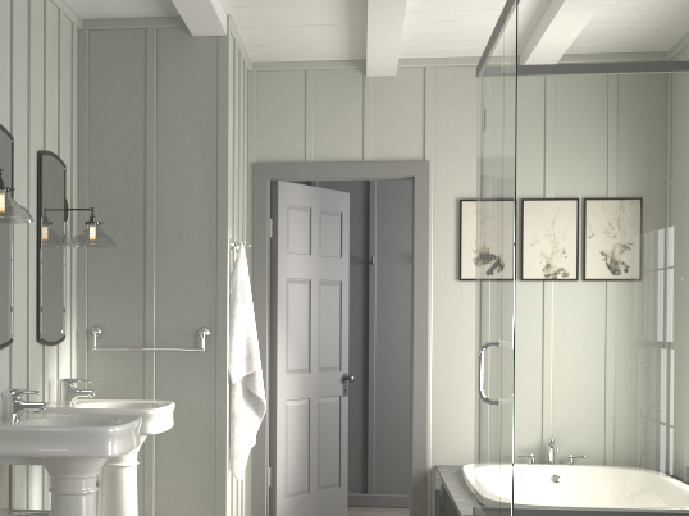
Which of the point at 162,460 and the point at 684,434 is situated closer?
the point at 684,434

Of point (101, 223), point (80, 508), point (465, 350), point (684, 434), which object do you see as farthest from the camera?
point (465, 350)

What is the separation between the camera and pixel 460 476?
605 cm

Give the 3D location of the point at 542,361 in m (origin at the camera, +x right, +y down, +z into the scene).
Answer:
(0.62, 0.33, 3.68)

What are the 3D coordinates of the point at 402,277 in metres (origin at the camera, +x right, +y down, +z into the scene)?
(0.39, 0.14, 7.89)

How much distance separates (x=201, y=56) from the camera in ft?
18.5

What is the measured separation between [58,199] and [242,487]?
207 cm

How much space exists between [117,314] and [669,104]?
292 centimetres

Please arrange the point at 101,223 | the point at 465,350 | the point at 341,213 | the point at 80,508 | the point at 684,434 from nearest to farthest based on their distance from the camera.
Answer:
the point at 684,434 < the point at 80,508 < the point at 101,223 < the point at 465,350 < the point at 341,213

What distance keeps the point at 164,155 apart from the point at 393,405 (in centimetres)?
297

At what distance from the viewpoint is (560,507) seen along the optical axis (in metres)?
3.66

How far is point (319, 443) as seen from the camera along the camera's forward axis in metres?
6.98

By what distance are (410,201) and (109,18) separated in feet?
9.56

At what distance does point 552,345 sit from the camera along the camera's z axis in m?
3.68

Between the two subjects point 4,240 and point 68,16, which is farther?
point 68,16

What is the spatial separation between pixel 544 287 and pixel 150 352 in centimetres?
247

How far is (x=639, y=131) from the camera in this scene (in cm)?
372

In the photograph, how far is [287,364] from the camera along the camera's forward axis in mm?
6700

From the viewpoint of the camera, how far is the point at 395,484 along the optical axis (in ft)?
25.6

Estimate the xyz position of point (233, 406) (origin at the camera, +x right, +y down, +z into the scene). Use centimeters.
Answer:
(-56, 75, 566)

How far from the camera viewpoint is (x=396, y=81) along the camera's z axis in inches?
262

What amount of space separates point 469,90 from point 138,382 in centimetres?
256

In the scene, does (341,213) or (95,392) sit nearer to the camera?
(95,392)
